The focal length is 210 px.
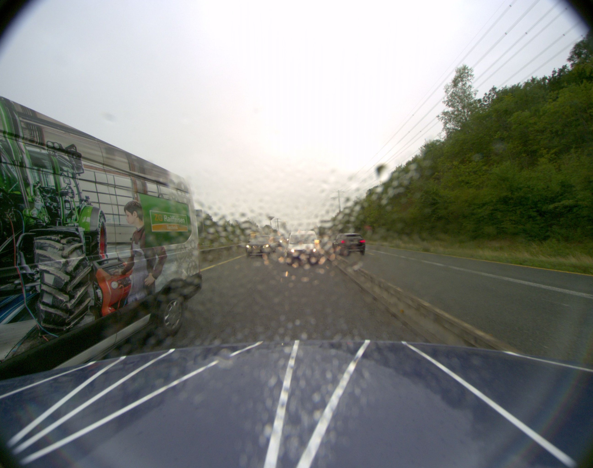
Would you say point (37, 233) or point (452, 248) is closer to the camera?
point (37, 233)

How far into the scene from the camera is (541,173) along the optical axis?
1294 centimetres

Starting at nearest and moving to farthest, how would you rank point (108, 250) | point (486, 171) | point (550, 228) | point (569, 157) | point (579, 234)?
1. point (108, 250)
2. point (579, 234)
3. point (550, 228)
4. point (569, 157)
5. point (486, 171)

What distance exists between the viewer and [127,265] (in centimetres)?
247

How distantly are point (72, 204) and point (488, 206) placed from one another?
19.6 meters

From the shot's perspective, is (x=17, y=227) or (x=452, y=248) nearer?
(x=17, y=227)

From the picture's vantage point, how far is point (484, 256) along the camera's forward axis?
37.6 ft

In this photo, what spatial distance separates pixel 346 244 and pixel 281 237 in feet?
67.3

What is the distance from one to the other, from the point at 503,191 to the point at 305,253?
43.6ft

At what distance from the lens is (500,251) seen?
1246cm

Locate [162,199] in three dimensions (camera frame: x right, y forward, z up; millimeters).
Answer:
(-2119, 3254, 570)

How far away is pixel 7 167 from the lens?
1.53m

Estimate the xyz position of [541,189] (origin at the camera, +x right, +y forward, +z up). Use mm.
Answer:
(12924, 11018, 2504)

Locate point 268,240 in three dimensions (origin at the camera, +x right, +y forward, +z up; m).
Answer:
(-2.41, 17.02, -0.30)

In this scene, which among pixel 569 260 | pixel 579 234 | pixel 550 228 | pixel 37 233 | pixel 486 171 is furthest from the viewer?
pixel 486 171

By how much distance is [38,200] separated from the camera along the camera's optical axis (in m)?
1.69

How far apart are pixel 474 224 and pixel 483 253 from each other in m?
3.36

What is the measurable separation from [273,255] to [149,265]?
15.2m

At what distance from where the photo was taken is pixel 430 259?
38.9 ft

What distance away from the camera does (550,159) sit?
42.4 feet

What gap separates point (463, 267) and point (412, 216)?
14.0 m

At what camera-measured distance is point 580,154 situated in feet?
44.0

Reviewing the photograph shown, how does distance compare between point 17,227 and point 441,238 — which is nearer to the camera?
point 17,227
